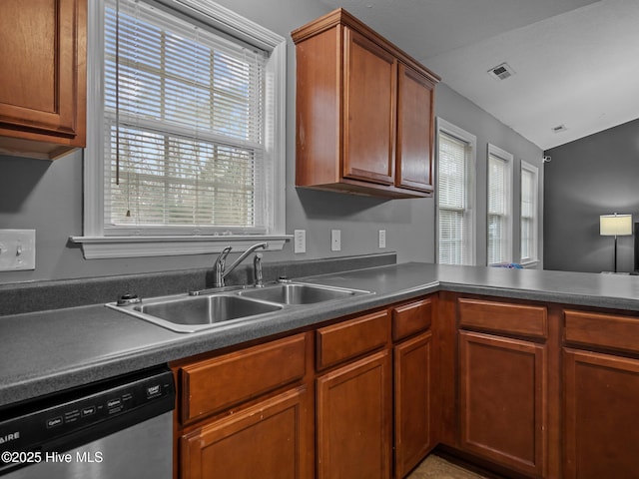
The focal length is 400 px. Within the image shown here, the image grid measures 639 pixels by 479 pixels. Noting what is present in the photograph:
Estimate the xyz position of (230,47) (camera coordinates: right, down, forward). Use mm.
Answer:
(-435, -935, 1931)

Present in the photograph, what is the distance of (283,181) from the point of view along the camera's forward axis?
6.88 feet

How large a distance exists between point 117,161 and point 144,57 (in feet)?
1.57

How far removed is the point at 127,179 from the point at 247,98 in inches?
30.0

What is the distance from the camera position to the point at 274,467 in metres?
1.17

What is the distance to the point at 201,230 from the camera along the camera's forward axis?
181cm

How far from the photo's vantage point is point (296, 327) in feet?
4.06

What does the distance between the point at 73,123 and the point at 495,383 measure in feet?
6.28

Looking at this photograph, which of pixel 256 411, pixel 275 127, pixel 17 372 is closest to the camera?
pixel 17 372

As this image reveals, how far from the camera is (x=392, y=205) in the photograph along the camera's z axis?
9.74 feet

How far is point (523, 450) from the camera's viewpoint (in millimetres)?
1765

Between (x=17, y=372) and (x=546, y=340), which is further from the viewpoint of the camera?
(x=546, y=340)

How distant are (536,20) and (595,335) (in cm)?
206

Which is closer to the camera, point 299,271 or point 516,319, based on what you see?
point 516,319

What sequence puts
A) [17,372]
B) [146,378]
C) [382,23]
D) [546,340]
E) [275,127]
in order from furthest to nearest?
[382,23], [275,127], [546,340], [146,378], [17,372]

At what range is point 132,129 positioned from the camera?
159cm

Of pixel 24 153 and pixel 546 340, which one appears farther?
pixel 546 340

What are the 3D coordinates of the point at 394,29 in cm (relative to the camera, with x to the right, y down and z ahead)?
(49, -135, 255)

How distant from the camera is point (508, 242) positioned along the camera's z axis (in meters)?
5.14

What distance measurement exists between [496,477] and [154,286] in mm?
1798

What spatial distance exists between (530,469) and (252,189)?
1833 millimetres

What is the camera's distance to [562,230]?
20.9 ft

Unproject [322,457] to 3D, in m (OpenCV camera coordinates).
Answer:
(0.01, 0.73, 1.33)
